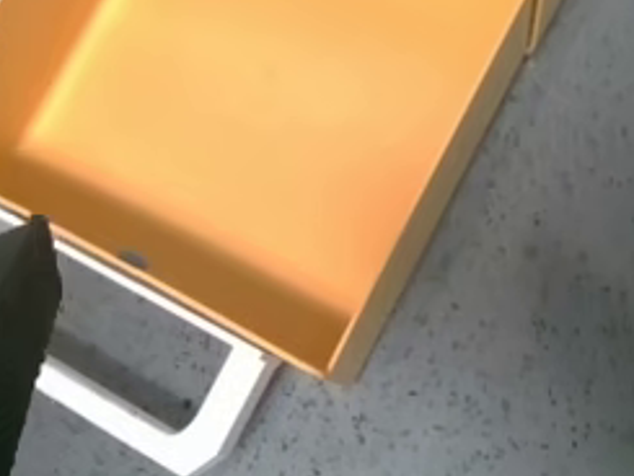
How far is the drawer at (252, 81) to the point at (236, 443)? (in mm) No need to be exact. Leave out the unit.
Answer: 159
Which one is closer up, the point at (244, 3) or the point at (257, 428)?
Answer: point at (257, 428)
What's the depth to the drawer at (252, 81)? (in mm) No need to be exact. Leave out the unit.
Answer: 381
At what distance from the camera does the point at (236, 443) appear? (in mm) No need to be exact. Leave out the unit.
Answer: 338
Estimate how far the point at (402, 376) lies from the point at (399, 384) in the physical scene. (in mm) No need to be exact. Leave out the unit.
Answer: 3
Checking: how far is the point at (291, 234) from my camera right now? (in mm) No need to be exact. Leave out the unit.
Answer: 359
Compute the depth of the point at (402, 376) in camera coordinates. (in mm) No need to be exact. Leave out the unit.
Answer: 334
